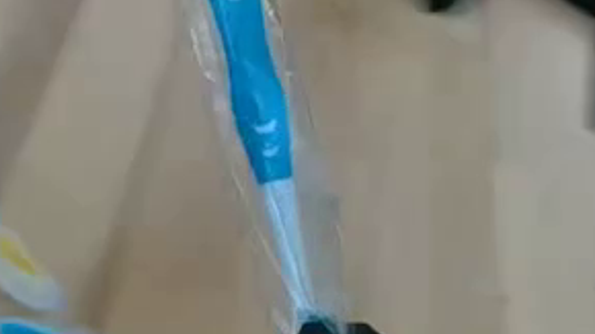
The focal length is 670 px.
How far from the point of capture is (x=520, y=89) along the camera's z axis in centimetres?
44.7

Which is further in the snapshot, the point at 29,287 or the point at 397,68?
the point at 397,68

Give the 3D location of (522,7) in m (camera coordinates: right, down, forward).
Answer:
(0.165, -0.117, 0.510)

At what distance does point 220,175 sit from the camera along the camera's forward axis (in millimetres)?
285

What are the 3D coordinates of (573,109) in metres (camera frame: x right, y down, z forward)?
(0.188, -0.038, 0.467)

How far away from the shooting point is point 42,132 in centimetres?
25.4

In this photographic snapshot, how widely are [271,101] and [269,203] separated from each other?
22 millimetres

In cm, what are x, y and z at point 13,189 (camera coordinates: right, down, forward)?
(-10.3, 0.8, 23.4)

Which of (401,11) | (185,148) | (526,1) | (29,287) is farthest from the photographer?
(526,1)

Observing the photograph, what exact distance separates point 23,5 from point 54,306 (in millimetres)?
136

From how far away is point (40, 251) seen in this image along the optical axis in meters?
0.23

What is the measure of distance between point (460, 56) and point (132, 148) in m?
0.24

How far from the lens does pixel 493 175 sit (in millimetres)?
381

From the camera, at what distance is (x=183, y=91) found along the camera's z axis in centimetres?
30.1

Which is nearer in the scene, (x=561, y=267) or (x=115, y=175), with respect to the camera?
(x=115, y=175)

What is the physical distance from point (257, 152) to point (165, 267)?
0.407 ft

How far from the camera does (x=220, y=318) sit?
24.7 centimetres

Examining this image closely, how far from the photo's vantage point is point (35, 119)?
0.26 meters

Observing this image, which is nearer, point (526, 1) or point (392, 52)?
point (392, 52)

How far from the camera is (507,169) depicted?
1.288 ft

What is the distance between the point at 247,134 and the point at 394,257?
0.604 feet

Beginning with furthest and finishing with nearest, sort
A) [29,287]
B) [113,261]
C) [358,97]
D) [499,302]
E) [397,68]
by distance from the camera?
1. [397,68]
2. [358,97]
3. [499,302]
4. [113,261]
5. [29,287]

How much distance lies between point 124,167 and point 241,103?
13.4 centimetres
